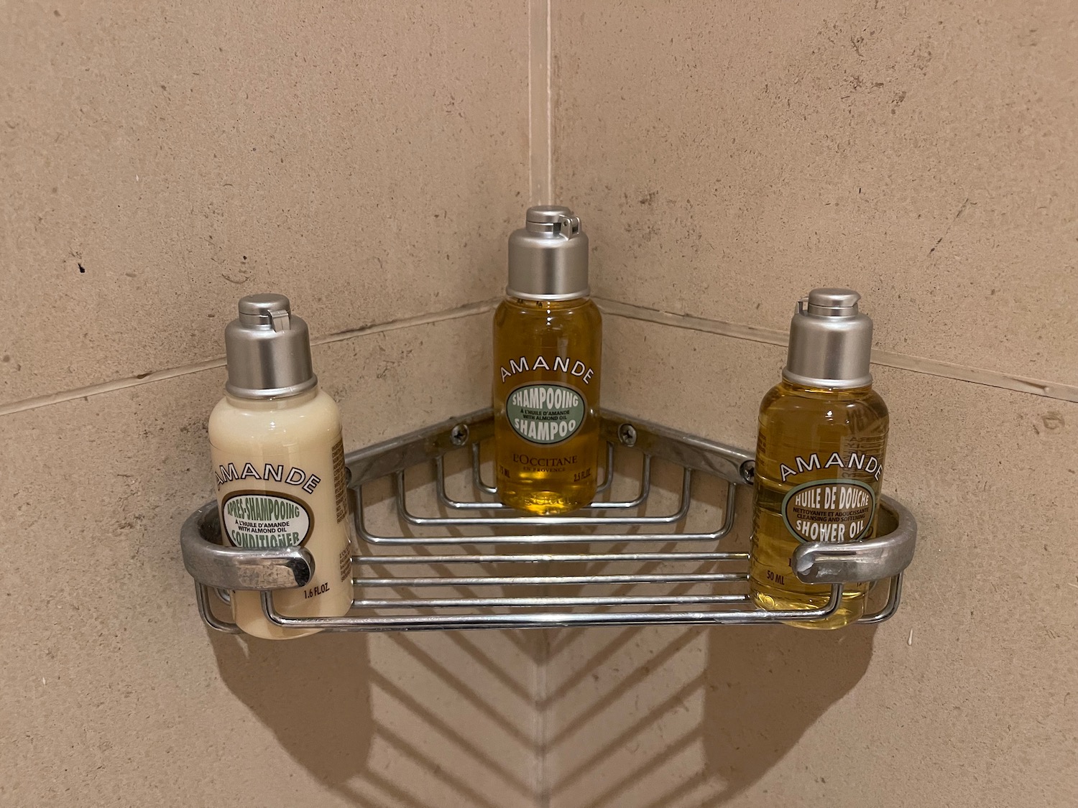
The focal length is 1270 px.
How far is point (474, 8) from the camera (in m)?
0.423
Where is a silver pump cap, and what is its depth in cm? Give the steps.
Location: (267, 350)
Opposite edges: (260, 294), (274, 398)
Apparent span = √((274 - 260)² + (398 - 294)²) = 105 px
Physical span ≈ 2.9 cm
Depth = focal length × physical span / apparent span = 1270 × 2.9 / 105 = 35.1 cm
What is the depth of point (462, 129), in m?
0.431
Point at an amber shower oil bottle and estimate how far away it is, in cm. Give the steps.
Location: (817, 454)
Opposite edges: (798, 625), (840, 289)
Apparent span = √((840 - 798)² + (625 - 289)²) = 339 px
Physical span ≈ 9.7 cm
Depth = focal length × physical span / apparent span = 1270 × 9.7 / 339 = 36.3 cm
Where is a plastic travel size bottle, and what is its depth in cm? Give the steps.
Location: (280, 462)
Opposite edges: (258, 294), (303, 633)
Apparent span = √((303 - 258)² + (633 - 294)²) = 342 px
Physical span ≈ 9.6 cm
Depth = focal length × physical span / apparent span = 1270 × 9.6 / 342 = 35.6 cm
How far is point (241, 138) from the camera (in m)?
0.372
